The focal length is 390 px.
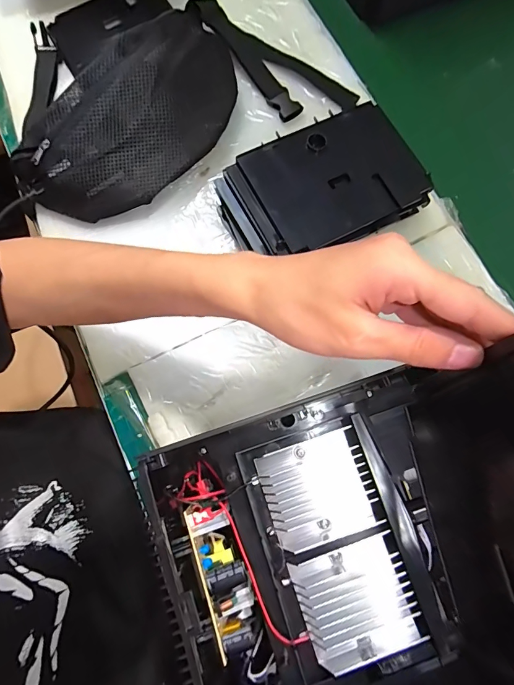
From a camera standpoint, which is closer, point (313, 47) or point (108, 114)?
point (108, 114)

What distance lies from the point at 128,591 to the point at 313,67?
0.628 m

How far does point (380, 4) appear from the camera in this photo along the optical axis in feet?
1.550

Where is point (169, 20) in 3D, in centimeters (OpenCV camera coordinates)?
(-9.5, -35.2, 41.5)

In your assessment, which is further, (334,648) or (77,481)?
(77,481)

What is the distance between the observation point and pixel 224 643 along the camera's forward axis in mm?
270

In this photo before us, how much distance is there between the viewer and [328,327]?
7.11 inches

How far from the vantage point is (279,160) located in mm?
389

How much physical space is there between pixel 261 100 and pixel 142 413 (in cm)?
39.9

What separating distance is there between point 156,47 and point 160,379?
0.352 m

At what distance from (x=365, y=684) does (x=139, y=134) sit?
0.508m

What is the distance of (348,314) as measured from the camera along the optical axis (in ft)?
0.579

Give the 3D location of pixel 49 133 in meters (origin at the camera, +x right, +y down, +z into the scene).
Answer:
(-0.211, -0.213, 0.393)

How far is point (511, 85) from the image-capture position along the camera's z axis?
0.505m

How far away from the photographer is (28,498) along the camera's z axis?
313 millimetres

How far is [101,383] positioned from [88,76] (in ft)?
1.038

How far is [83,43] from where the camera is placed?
19.48 inches

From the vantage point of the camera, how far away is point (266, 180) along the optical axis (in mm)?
385

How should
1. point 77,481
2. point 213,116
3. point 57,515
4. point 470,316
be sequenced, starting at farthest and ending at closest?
point 213,116
point 77,481
point 57,515
point 470,316

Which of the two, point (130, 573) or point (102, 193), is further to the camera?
point (102, 193)

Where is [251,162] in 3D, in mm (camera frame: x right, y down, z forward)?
(-5, -181, 384)

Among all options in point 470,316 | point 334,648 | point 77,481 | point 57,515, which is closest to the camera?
point 470,316

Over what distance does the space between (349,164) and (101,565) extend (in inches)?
18.06
